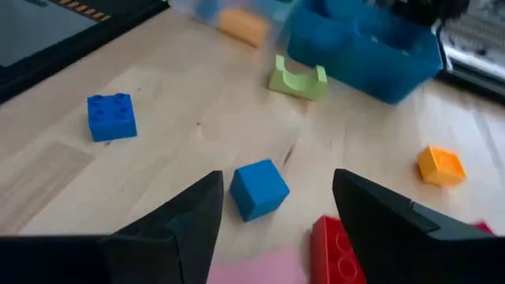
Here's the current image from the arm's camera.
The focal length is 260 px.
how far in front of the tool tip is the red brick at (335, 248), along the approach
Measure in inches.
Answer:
approximately 1.5 inches
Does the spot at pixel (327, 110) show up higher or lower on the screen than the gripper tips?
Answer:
higher
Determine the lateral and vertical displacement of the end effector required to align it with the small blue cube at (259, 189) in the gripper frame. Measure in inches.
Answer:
left: 0.2 inches, then down: 1.4 inches
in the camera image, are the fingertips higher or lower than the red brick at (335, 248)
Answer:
higher
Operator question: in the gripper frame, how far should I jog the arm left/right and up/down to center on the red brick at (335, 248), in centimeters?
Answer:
right: 4.5 centimeters, then down: 7.0 centimeters
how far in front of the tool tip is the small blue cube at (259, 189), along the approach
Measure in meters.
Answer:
approximately 0.056 meters
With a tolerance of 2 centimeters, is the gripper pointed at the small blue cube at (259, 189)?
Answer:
no
